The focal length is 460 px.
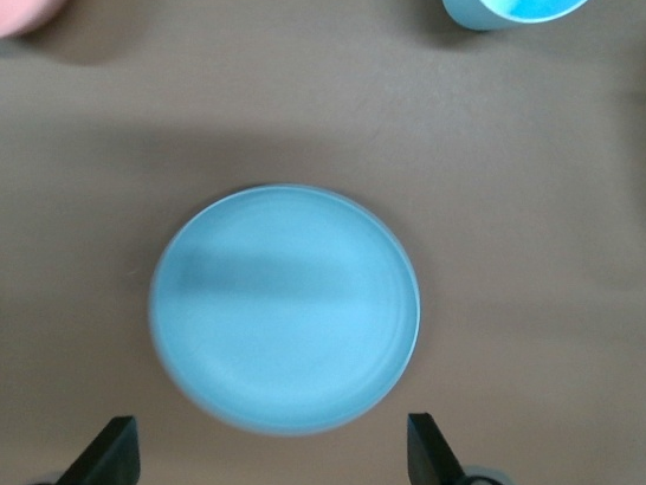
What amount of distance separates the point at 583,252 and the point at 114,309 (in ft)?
1.203

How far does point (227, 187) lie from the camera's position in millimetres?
335

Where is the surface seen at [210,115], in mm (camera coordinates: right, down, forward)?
(-80, -90, 322)

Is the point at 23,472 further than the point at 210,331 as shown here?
Yes

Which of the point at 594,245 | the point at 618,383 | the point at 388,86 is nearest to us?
the point at 388,86

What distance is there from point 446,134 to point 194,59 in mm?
183

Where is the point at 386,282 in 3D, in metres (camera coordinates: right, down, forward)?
(0.048, 0.030, 0.351)

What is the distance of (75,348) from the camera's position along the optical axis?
1.200 feet

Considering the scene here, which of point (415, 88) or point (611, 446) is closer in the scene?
point (415, 88)

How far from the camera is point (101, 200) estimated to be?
13.24 inches

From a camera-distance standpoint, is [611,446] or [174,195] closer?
[174,195]

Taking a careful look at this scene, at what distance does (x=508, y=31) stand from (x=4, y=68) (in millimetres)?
347

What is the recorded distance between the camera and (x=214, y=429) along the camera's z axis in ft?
1.267

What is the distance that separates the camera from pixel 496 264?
0.353 meters

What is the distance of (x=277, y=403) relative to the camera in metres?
0.373

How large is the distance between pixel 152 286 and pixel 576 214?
12.77 inches

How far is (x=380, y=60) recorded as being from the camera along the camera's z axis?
31.5cm

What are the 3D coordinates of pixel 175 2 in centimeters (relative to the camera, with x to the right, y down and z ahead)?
(-9.8, -16.0, 30.4)

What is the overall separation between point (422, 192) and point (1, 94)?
310 mm

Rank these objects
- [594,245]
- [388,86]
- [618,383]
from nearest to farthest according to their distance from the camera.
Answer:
[388,86] → [594,245] → [618,383]

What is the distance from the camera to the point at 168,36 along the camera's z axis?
1.013 ft

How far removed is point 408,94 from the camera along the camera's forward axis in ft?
1.052

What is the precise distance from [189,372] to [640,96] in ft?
1.270
